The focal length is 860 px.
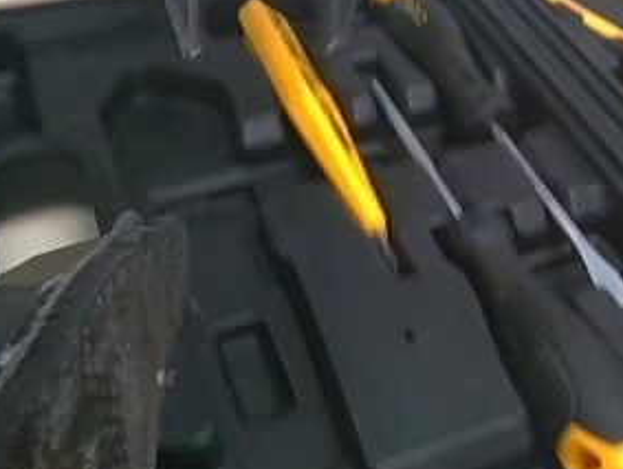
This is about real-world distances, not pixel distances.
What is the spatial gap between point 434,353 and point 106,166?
4.20 inches

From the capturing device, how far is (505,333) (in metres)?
0.211

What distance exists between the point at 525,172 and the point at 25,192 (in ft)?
0.466

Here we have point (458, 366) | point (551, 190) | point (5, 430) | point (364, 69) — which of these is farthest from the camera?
point (364, 69)

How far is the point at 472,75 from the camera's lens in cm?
27.5

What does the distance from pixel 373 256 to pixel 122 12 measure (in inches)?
5.13

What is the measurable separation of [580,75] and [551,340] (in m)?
0.104

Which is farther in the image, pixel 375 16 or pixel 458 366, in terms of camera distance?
pixel 375 16

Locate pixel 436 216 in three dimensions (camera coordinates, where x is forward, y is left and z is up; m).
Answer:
(0.239, -0.035, 0.005)

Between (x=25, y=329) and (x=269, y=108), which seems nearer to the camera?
(x=25, y=329)

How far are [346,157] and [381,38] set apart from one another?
63 millimetres

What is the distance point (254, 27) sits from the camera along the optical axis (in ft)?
0.940

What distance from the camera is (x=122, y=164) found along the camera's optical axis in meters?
0.265

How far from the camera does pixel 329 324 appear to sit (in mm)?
214

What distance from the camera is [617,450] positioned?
183mm

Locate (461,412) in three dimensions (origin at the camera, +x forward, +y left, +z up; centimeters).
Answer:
(19.8, -3.4, -4.0)

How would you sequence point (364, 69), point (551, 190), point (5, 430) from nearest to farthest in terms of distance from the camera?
point (5, 430) < point (551, 190) < point (364, 69)

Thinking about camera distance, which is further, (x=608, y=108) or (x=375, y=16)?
(x=375, y=16)

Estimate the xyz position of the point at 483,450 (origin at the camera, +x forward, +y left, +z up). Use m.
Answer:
(0.194, -0.038, -0.048)

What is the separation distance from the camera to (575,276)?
226 mm

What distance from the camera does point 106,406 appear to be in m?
0.077

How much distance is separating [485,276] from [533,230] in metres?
0.027

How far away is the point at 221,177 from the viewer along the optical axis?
263mm
